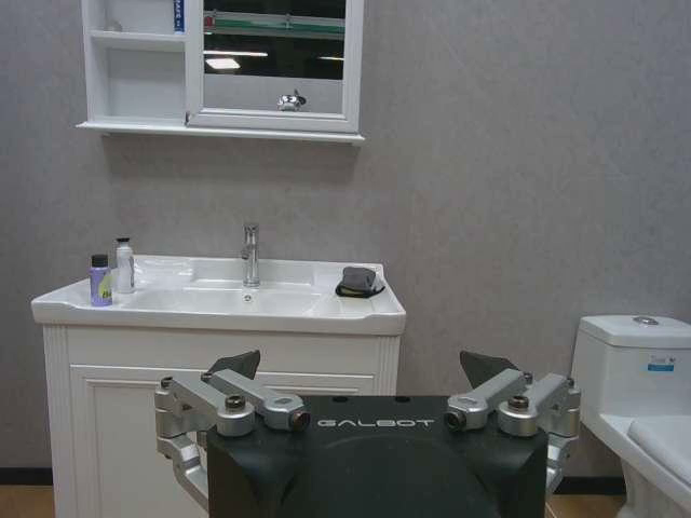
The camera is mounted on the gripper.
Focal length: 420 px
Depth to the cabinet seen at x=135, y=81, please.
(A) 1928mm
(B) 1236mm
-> B
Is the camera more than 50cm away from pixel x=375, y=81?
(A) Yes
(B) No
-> A
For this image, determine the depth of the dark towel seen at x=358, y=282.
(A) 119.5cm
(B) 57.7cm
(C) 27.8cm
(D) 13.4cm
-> A
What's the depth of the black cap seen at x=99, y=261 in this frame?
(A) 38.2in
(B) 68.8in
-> A
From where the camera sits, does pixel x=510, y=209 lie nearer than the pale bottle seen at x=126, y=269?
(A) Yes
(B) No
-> B
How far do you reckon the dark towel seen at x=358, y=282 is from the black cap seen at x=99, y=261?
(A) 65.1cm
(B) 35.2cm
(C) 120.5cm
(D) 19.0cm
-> A
